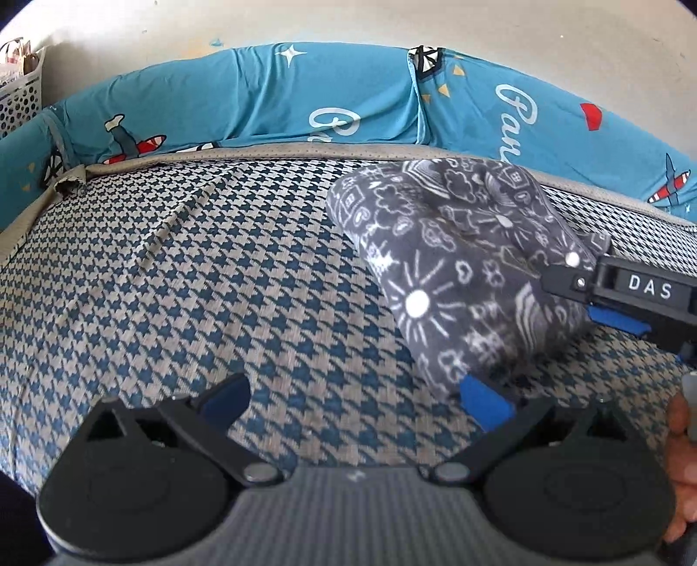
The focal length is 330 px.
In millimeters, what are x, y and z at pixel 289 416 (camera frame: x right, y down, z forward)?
(-43, 73, 197)

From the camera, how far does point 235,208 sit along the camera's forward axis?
338 millimetres

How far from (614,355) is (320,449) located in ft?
0.903

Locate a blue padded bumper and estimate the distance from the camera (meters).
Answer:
[283,100], 0.402 meters

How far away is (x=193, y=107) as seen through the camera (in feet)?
1.291

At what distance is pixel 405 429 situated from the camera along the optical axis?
0.195 metres

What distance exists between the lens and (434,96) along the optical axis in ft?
1.299

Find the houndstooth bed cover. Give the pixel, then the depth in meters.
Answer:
(218,278), 0.270 meters

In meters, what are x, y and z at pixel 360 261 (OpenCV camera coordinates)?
(0.002, -0.036, 0.296)

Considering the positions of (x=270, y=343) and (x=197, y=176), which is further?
(x=197, y=176)

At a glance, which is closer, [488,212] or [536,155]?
[488,212]

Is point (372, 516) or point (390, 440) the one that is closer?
point (372, 516)

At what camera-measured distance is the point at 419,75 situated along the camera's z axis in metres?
0.379

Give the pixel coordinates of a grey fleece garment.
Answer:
(462,261)

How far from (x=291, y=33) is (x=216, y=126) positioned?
20.5 cm

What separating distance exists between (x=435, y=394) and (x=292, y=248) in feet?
0.621

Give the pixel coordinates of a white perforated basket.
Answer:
(18, 91)

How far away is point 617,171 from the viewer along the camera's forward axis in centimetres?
43.3

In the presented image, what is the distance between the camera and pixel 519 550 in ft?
0.123

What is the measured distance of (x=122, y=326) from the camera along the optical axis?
22.5cm

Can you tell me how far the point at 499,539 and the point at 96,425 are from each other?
101 millimetres
